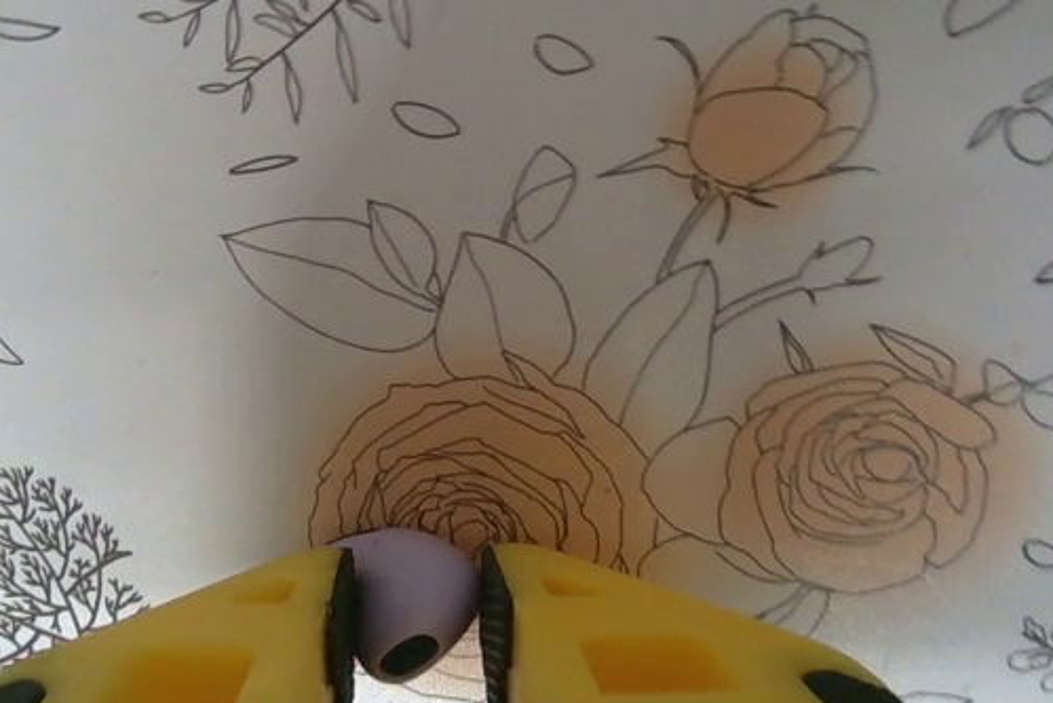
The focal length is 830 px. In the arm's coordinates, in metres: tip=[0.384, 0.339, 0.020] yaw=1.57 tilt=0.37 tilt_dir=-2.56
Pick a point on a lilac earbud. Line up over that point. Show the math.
Lilac earbud: pixel (404, 587)
Going straight down, the gripper lands at: (419, 583)
Gap right in the picture ≈ -0.001 m
Gap up in the picture ≈ 0.000 m
Picture right, in the arm's axes = (cos(yaw), sin(yaw)) = (cos(1.57), sin(1.57)) = (0.001, 1.000)
Picture up, in the arm's axes = (-sin(yaw), cos(yaw)) = (-1.000, 0.001)
Move = gap right · picture right + gap up · picture up = -0.001 · (0.001, 1.000) + 0.000 · (-1.000, 0.001) = (0.000, -0.001) m
Target = tip + move = (0.384, 0.339) + (0.000, -0.001) = (0.384, 0.338) m
Length of the move = √(0.000² + (-0.001)²) = 0.001 m
Lined up already (within 0.02 m)? 0.001 < 0.02, so yes
